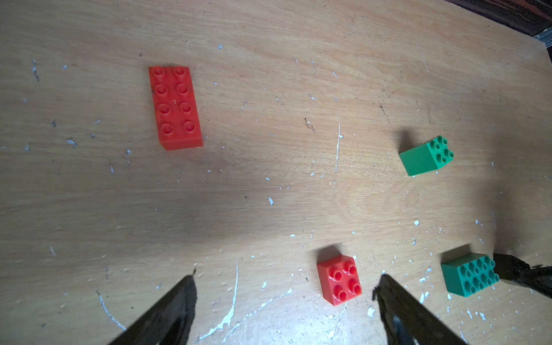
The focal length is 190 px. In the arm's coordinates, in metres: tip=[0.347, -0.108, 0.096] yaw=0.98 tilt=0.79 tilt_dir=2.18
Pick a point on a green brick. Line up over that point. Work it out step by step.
Green brick: at (468, 273)
Going straight down, the gripper lands at: (249, 259)
Error right in the image ≈ 0.259 m
Error up in the image ≈ -0.025 m
Image right, in the arm's axes = (cos(yaw), sin(yaw)) = (cos(0.98), sin(0.98)) = (0.557, 0.830)
Image up, in the arm's axes = (-sin(yaw), cos(yaw)) = (-0.830, 0.557)
Move = error right · image right + error up · image up = 0.259 · (0.557, 0.830) + (-0.025) · (-0.830, 0.557) = (0.165, 0.201) m
New position = tip + move = (0.347, -0.108) + (0.165, 0.201) = (0.512, 0.093) m
Distance to move = √(0.165² + 0.201²) = 0.260 m
Lined up to begin with (within 0.02 m)? 0.260 ≥ 0.02, so no
